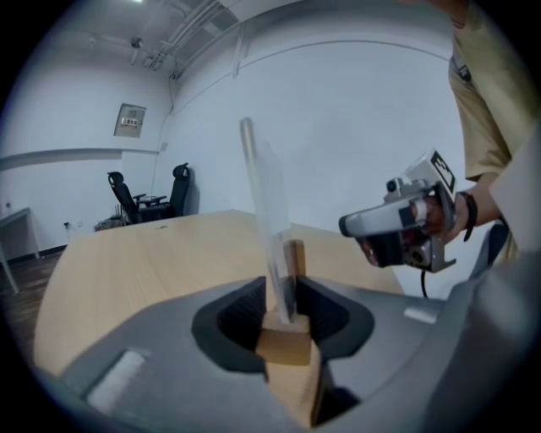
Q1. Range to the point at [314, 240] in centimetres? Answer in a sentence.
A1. In camera coordinates, the point at [314, 240] has a depth of 53.8 cm.

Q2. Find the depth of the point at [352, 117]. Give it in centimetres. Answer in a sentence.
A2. The point at [352, 117] appears at a camera distance of 53.0 cm.

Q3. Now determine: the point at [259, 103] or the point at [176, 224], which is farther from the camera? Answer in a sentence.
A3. For the point at [259, 103] versus the point at [176, 224], the deeper object is the point at [259, 103].

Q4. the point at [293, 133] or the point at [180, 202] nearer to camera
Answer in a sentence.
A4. Of the point at [293, 133] and the point at [180, 202], the lower depth value goes to the point at [293, 133].

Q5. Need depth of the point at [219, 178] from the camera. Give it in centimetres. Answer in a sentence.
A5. Looking through the camera, the point at [219, 178] is about 105.4 cm away.

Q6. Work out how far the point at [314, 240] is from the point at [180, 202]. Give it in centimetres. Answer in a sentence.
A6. Taking depth into account, the point at [314, 240] and the point at [180, 202] are 130.5 cm apart.

